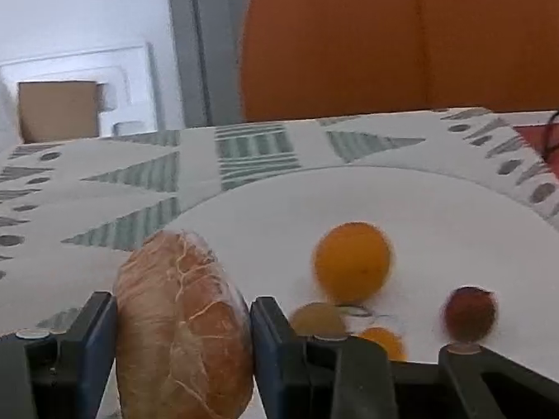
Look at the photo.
[request] What's the z-distance of the small orange fruit at pixel (355, 257) from the camera? Measure in cm. Answer in JSON.
[reply] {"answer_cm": 27}
[request] The small orange fruit at pixel (355, 257) less wide than 2cm? Answer in JSON.
[reply] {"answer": false}
[request] What is the Euclidean distance between the white plate at pixel (451, 231) and the small orange fruit at pixel (355, 257)? Measure in cm. Answer in JSON.
[reply] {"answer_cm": 6}
